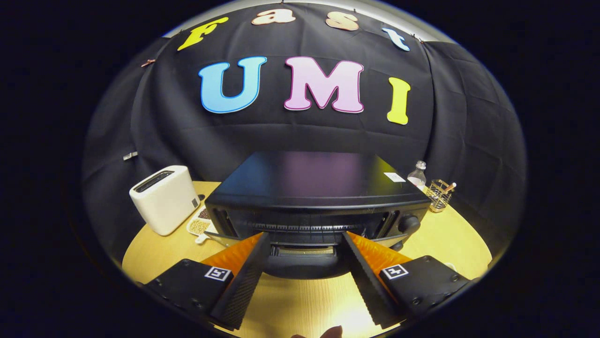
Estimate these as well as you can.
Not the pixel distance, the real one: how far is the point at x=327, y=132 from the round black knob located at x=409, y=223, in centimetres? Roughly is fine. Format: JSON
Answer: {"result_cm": 56}
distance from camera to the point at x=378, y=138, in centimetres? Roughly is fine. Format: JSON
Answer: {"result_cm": 69}
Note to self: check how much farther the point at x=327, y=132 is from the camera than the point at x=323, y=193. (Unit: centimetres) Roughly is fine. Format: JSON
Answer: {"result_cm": 45}
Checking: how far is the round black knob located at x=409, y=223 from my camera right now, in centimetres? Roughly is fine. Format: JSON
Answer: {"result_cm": 19}
